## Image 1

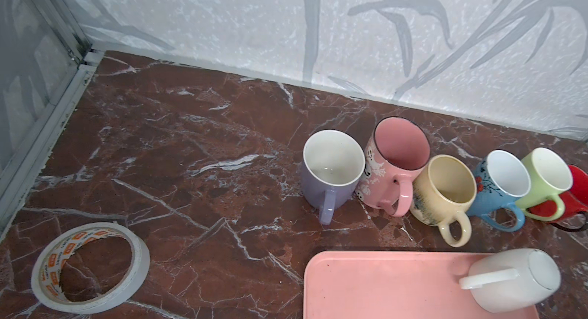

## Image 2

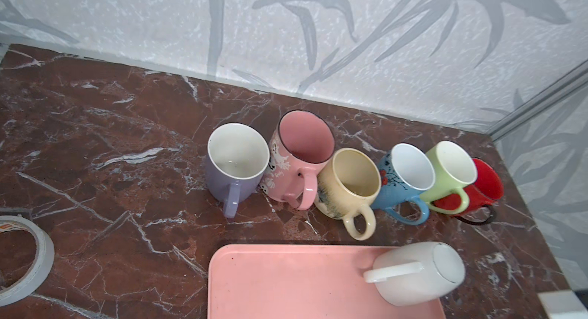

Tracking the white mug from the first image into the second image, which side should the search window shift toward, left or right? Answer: Left.
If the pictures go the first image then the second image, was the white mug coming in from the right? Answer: Yes.
